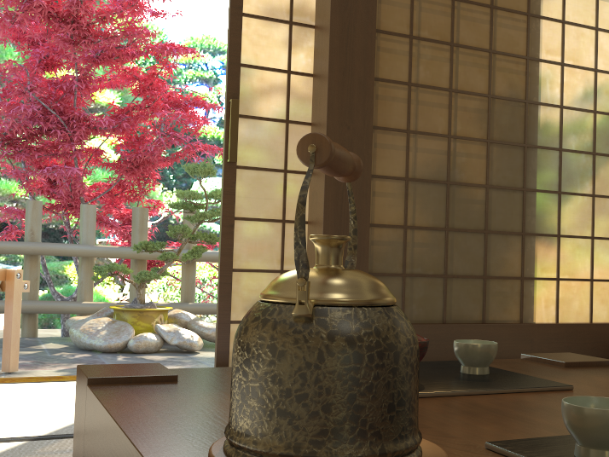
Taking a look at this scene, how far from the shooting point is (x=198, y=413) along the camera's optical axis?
0.91 metres

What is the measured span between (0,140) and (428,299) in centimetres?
396

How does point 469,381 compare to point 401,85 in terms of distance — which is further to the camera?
point 401,85

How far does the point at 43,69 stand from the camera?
261 inches

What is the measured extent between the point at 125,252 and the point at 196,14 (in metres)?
5.06

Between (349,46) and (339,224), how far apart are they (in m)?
0.88

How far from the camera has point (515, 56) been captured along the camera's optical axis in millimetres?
4211

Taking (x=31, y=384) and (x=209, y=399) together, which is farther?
(x=31, y=384)

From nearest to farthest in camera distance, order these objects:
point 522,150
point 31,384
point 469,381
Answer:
point 469,381
point 31,384
point 522,150

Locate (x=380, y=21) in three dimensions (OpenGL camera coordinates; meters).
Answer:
(0.39, 1.07, -3.89)

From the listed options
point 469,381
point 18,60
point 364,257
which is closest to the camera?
point 469,381

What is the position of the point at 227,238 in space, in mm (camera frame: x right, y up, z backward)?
(-369, -47, -3645)

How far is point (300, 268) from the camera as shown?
24.5 inches

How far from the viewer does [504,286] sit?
4147 millimetres

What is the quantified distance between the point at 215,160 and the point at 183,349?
5258 millimetres

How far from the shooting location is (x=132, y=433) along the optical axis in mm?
794

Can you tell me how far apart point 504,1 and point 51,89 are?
4.08 meters

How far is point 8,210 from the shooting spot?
22.2 ft

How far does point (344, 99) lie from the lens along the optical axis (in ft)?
12.1

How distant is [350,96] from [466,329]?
1372mm

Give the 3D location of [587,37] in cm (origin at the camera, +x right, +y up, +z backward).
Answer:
(168, 113, -443)

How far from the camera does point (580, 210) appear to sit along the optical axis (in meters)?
4.37

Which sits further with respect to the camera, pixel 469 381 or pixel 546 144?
pixel 546 144
